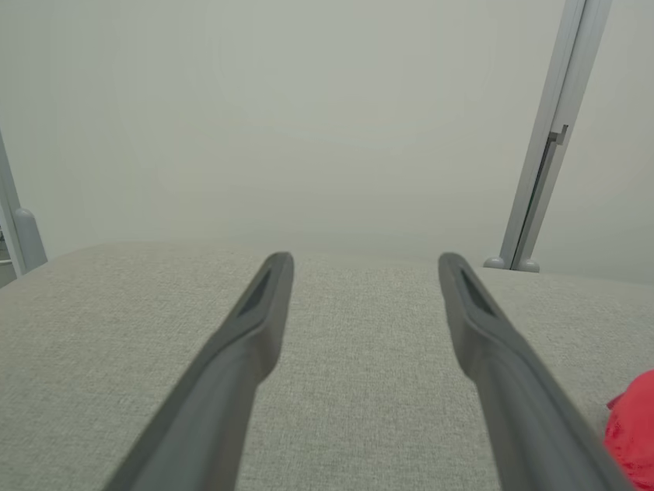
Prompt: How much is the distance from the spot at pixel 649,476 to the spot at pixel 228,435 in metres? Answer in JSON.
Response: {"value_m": 0.217}

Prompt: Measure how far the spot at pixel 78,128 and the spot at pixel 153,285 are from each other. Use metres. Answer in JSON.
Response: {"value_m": 0.508}

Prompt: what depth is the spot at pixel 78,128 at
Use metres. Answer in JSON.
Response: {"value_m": 0.725}

